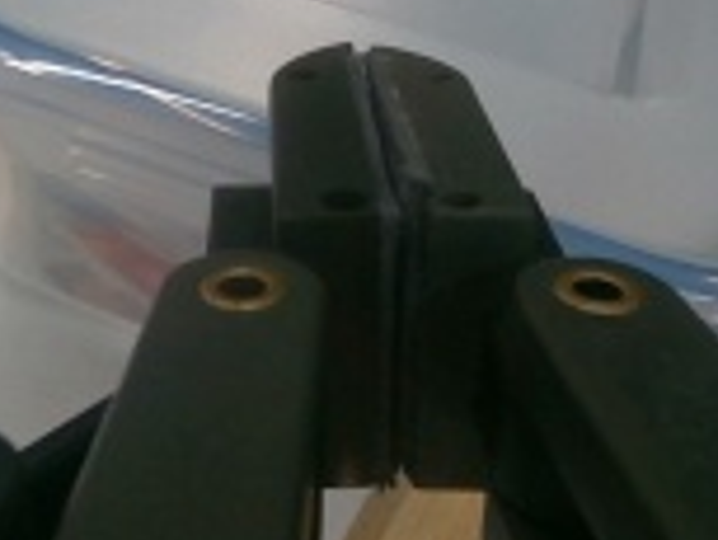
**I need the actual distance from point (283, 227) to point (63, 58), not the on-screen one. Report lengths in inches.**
1.5 in.

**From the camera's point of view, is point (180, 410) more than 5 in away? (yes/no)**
No.

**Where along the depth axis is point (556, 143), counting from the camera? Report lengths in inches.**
5.0 in.

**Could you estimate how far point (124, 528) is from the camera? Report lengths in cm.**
5.7 cm.

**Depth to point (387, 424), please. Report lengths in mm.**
89 mm.

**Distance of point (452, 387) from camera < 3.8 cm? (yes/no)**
No.

